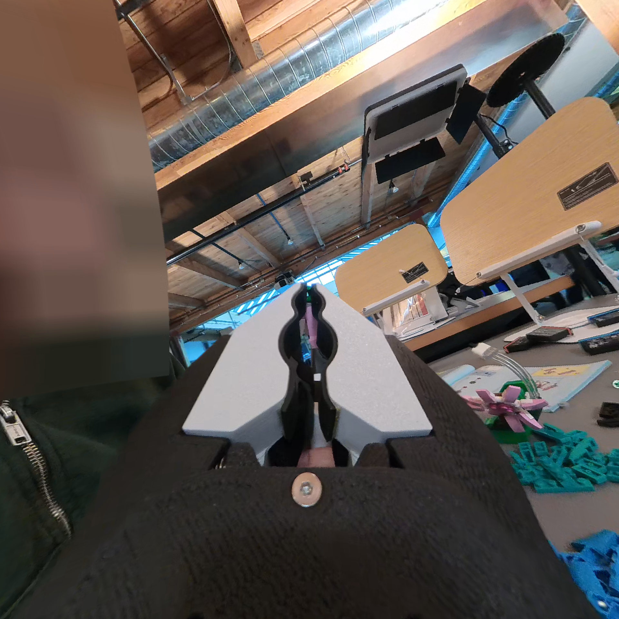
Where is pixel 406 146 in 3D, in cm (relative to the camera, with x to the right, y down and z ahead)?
(32.1, -54.2, 86.4)

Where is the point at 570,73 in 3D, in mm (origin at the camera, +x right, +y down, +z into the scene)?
(3160, -2851, 3144)

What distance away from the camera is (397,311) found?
100.6 cm

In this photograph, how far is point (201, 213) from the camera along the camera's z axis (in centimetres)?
253.8

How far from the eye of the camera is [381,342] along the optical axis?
9.2 centimetres

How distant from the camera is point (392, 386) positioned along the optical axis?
0.249 ft

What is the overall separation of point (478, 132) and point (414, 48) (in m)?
3.32

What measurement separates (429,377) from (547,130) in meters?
0.67

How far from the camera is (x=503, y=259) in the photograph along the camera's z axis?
1.861 feet

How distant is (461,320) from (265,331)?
750mm

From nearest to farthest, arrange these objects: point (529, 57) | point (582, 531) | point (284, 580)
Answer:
point (284, 580) < point (582, 531) < point (529, 57)

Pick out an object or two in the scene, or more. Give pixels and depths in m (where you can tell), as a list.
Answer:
- built pink flower (506,407): 0.231 m
- booklet (535,375)

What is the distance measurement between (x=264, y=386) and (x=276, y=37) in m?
3.15

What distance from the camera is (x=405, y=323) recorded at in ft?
3.15

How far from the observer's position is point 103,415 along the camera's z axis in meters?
0.24

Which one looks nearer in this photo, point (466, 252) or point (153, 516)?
point (153, 516)

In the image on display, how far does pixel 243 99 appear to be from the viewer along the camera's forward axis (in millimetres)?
1841

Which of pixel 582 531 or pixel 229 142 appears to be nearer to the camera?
pixel 582 531
